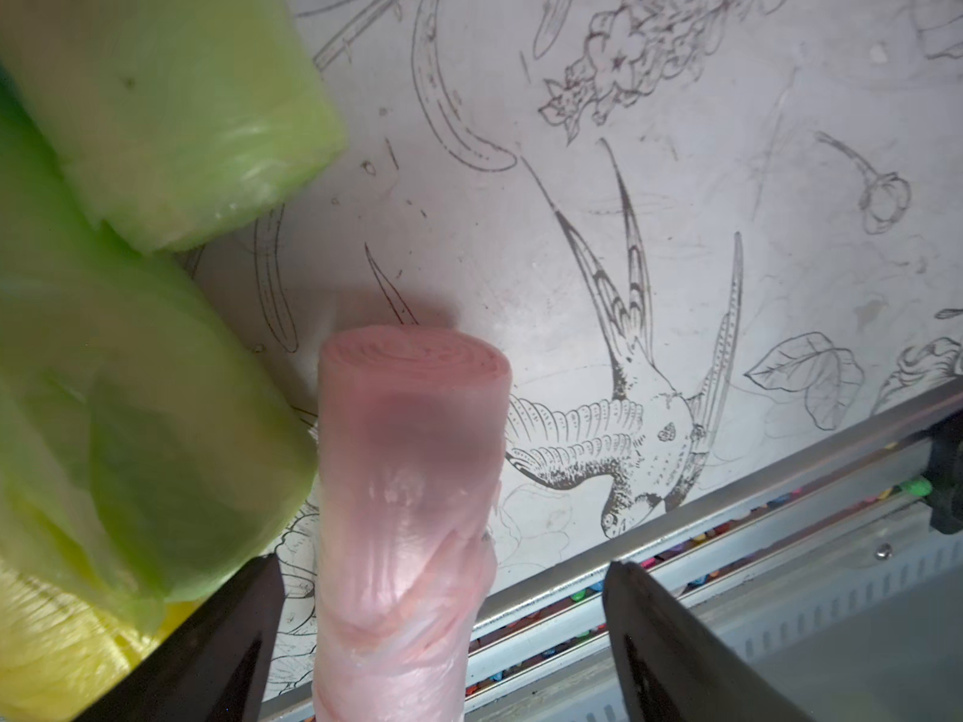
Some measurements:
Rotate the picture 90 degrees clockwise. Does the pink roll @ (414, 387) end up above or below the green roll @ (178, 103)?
below

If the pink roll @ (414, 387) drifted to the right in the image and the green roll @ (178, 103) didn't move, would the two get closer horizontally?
no

